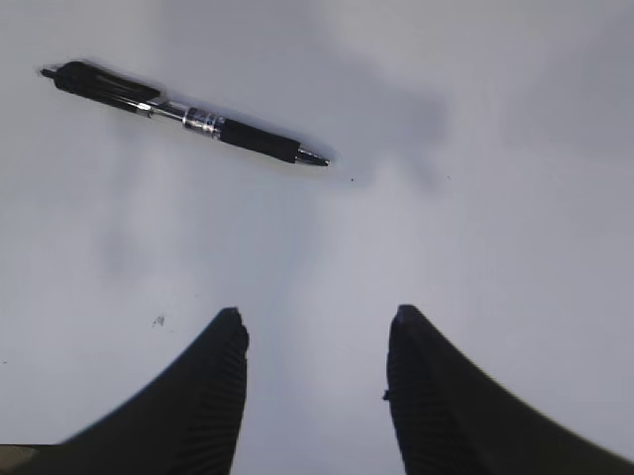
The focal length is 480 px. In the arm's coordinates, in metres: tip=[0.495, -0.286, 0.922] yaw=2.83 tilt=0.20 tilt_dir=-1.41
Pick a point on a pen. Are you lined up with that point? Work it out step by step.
Pen: at (84, 79)
Where the gripper would land: (332, 206)
Gap right in the picture ~ -0.121 m
Gap up in the picture ~ 0.061 m
Picture right, in the arm's axes = (cos(yaw), sin(yaw)) = (cos(2.83), sin(2.83)) = (-0.952, 0.307)
Picture up, in the arm's axes = (-sin(yaw), cos(yaw)) = (-0.307, -0.952)
Move = gap right * picture right + gap up * picture up = -0.121 * (-0.952, 0.307) + 0.061 * (-0.307, -0.952) = (0.096, -0.095) m
Target = tip + move = (0.495, -0.286) + (0.096, -0.095) = (0.591, -0.381) m
Length of the move = sqrt(0.096**2 + (-0.095)**2) = 0.135 m
Lined up (within 0.02 m)? 0.135 >= 0.02, so no
